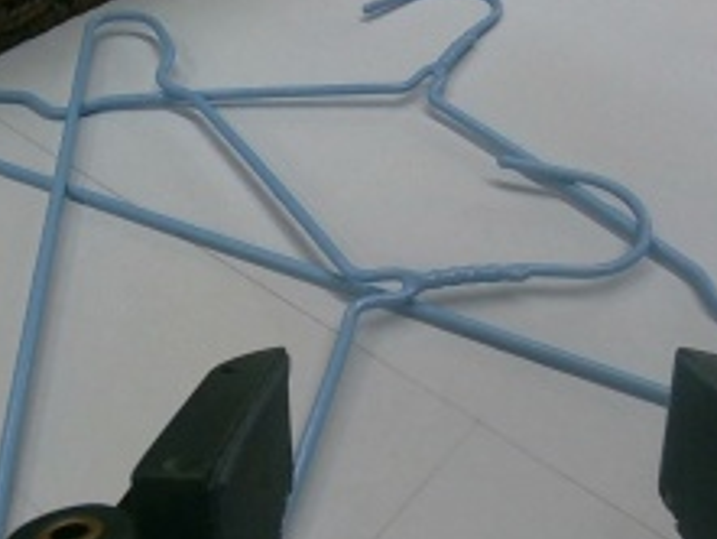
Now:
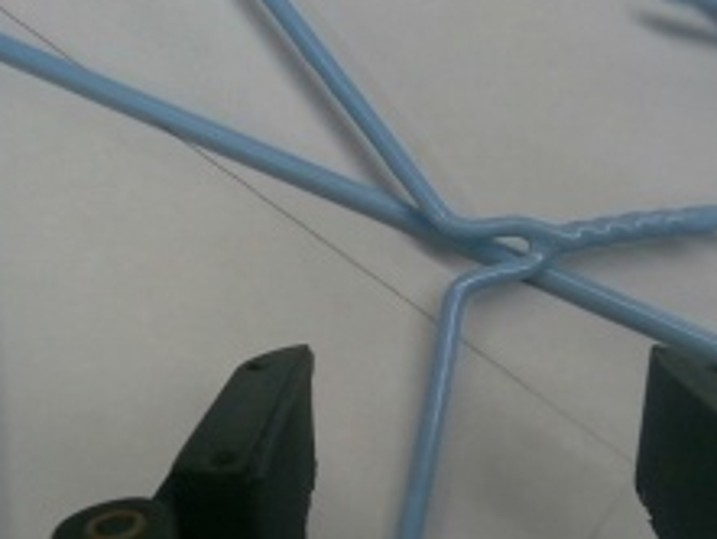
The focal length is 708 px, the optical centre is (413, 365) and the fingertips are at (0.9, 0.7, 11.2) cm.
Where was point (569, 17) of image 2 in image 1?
[443, 180]
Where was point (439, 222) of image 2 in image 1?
[347, 274]
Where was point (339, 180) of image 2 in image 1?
[287, 260]
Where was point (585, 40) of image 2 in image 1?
[452, 191]
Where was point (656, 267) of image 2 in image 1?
[491, 302]
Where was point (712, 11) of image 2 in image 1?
[528, 173]
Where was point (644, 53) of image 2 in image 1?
[490, 198]
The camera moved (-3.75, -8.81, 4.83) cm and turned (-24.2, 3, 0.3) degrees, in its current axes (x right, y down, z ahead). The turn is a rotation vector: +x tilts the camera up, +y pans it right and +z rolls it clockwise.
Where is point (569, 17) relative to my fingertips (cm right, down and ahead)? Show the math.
In image 1: (443, 180)
Lens distortion: small
With the camera's turn undone = (443, 180) rotated by (24.2, -3, -0.3) degrees = (406, -205)
Shift in y = -205 − 17 = -222 px
Pixels from centre = -205 − 365 = -570 px
Depth = (focal length × move down − pixels from centre × move ahead) ÷ shift = (708 × (-8.81) − (-570) × 4.83) ÷ (-222) = (-6237.48 − (-2753.1)) ÷ (-222) = -3484.38 ÷ (-222) = 15.7 cm
Right of the camera = (x − centre x) × depth ÷ focal length = (569 − 413) × 15.7 ÷ 708 = 3.5 cm
Down from the camera = (y − centre y) × depth ÷ focal length = (17 − 365) × 15.7 ÷ 708 = -7.7 cm
Offset = (right, down, depth) − fingertips = (3.5, -7.7, 15.7) − (0.9, 0.7, 11.2) = (2.6, -8.4, 4.5) cm
If I closed now, would that point be between the fingertips? no
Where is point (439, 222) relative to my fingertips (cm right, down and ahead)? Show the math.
In image 1: (347, 274)
Lens distortion: small
With the camera's turn undone = (347, 274) rotated by (24.2, -3, -0.3) degrees = (293, -71)
Shift in y = -71 − 222 = -293 px
Pixels from centre = -71 − 365 = -436 px
Depth = (focal length × move down − pixels from centre × move ahead) ÷ shift = (708 × (-8.81) − (-436) × 4.83) ÷ (-293) = (-6237.48 − (-2105.88)) ÷ (-293) = -4131.6 ÷ (-293) = 14.1 cm
Right of the camera = (x − centre x) × depth ÷ focal length = (439 − 413) × 14.1 ÷ 708 = 0.5 cm
Down from the camera = (y − centre y) × depth ÷ focal length = (222 − 365) × 14.1 ÷ 708 = -2.8 cm
Offset = (right, down, depth) − fingertips = (0.5, -2.8, 14.1) − (0.9, 0.7, 11.2) = (-0.4, -3.5, 2.9) cm
If I closed now, would that point be between the fingertips? no
